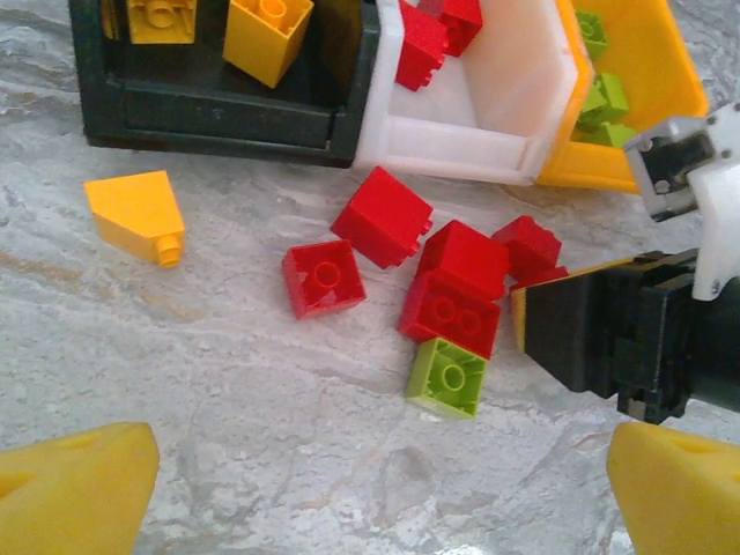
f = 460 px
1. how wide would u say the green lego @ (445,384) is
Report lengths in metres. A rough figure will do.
0.04m
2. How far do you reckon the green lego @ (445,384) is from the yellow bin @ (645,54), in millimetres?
293mm
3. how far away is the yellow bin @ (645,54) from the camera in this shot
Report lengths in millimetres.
331mm
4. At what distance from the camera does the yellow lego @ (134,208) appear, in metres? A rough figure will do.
0.18m
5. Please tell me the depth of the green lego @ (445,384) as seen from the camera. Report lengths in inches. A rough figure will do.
9in
